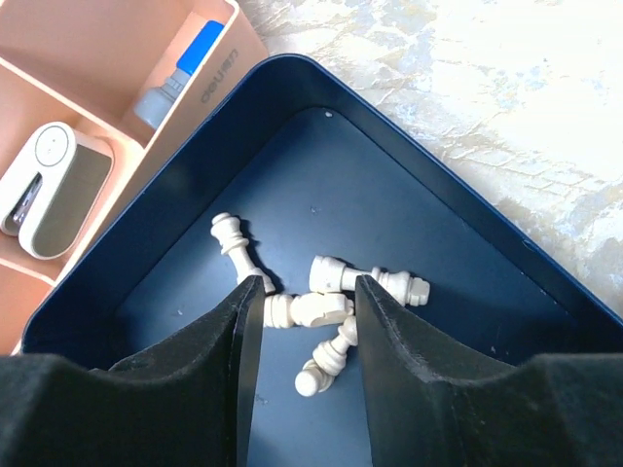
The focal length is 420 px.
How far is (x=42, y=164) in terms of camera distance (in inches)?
7.94

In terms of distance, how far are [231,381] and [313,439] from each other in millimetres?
133

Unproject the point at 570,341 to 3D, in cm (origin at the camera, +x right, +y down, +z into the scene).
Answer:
(11.4, 4.8, 18.3)

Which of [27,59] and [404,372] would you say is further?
[27,59]

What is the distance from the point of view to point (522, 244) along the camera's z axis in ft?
0.480

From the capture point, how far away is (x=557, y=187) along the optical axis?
195 mm

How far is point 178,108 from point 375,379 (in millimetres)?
158

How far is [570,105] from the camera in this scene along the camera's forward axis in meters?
0.198

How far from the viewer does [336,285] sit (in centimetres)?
19.8

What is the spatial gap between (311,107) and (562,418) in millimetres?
211

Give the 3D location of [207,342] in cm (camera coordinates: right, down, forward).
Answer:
(-2.1, 2.2, 8.5)

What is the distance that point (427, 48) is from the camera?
0.719 ft

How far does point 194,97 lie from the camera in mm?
207

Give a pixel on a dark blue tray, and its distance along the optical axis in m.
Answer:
(361,195), 0.215 m

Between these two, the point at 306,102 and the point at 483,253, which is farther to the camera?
the point at 306,102

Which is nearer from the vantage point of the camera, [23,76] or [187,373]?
[187,373]

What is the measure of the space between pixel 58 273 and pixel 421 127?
197mm

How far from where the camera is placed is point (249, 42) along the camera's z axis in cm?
21.6
